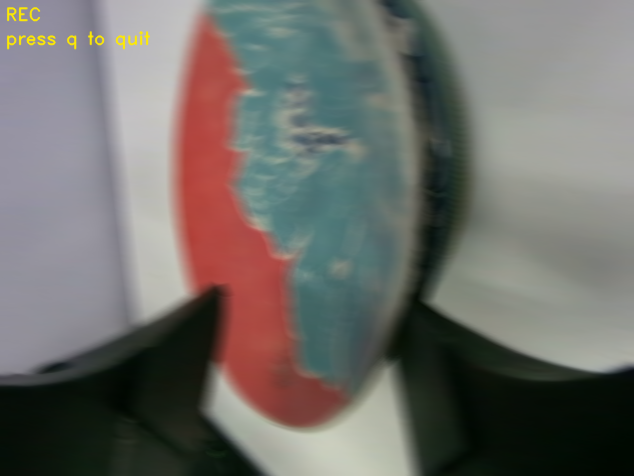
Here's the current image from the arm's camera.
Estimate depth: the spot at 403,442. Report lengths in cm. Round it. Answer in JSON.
{"result_cm": 23}
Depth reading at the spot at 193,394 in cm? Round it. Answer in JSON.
{"result_cm": 11}
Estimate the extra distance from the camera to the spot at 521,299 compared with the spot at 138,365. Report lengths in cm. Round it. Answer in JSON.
{"result_cm": 9}
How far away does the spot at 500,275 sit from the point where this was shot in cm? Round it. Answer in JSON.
{"result_cm": 17}
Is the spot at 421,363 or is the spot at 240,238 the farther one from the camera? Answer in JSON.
{"result": "spot at 240,238"}
